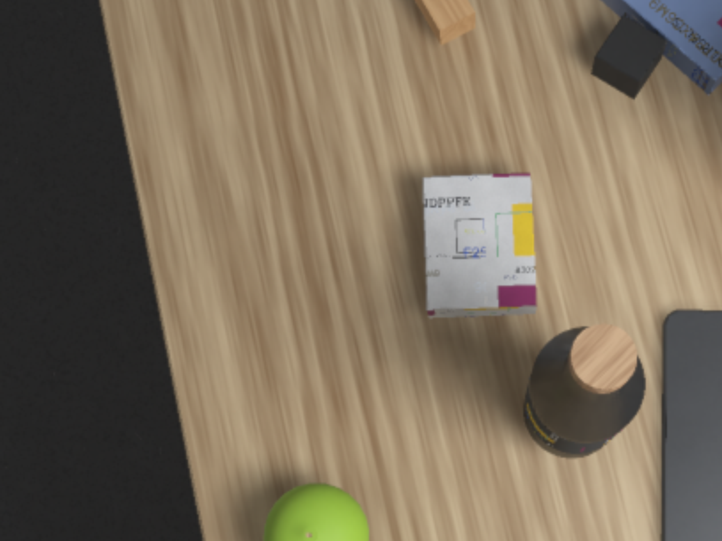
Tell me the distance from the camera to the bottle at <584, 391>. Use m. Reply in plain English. I'd estimate 0.607 m.
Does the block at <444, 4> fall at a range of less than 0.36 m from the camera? No
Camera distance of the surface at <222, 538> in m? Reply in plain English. The camera is 0.812 m from the surface at <222, 538>.
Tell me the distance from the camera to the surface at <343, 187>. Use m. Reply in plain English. About 0.854 m from the camera.
